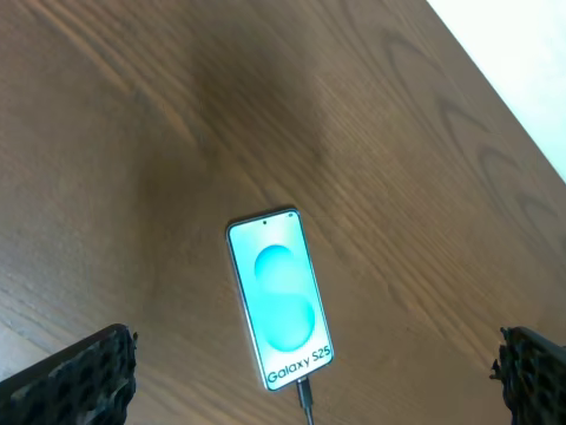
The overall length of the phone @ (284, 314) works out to 5.8 inches.
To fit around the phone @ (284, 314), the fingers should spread 2.7 inches.
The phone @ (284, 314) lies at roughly 13.2 inches from the camera.
